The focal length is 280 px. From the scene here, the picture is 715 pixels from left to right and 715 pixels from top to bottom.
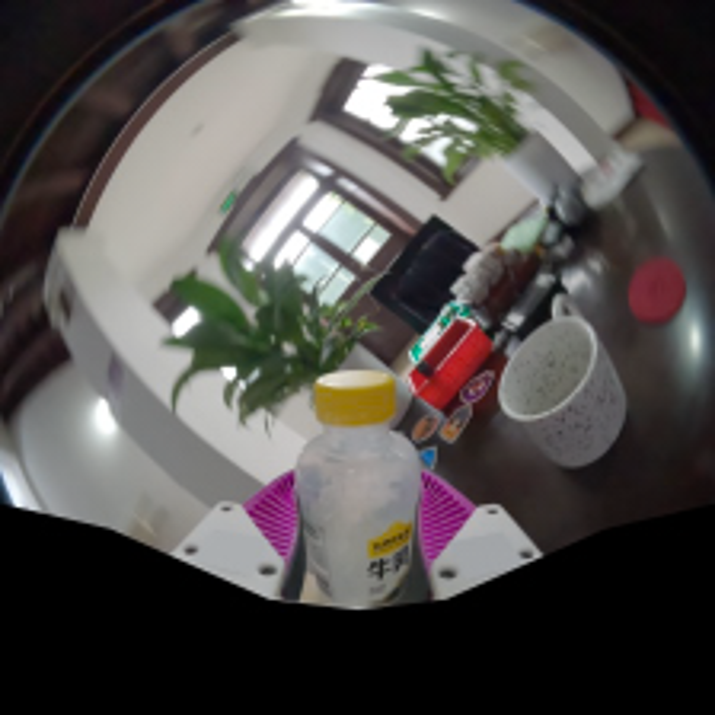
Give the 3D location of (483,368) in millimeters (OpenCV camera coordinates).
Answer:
(189, 18, 393)

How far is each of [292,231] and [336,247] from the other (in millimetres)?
674

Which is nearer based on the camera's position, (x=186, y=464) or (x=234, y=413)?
(x=186, y=464)

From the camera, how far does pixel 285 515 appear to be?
0.092 m

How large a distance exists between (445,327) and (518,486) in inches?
14.13

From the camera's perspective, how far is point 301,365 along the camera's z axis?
1.670 feet

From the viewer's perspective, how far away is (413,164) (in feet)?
9.093

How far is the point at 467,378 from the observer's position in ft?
1.322

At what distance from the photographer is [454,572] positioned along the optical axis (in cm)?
5.8

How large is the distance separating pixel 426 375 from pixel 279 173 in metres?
3.869

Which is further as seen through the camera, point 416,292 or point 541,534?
point 416,292

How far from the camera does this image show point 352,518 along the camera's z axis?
93 mm

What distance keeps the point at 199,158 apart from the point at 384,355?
3.493 meters

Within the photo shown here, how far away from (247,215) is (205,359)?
3.613 m

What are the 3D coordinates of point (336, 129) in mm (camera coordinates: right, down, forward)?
(-285, -2974, 2722)

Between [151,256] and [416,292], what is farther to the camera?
[151,256]

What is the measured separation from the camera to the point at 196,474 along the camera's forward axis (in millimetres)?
1054

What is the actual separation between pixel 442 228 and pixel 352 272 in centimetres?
271.7

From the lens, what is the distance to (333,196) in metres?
3.304

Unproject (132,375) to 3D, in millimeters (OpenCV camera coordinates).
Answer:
(-1031, 84, 952)

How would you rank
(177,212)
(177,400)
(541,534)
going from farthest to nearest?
(177,212) → (177,400) → (541,534)

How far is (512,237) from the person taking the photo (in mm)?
475

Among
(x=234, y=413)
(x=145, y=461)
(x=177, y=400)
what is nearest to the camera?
(x=177, y=400)
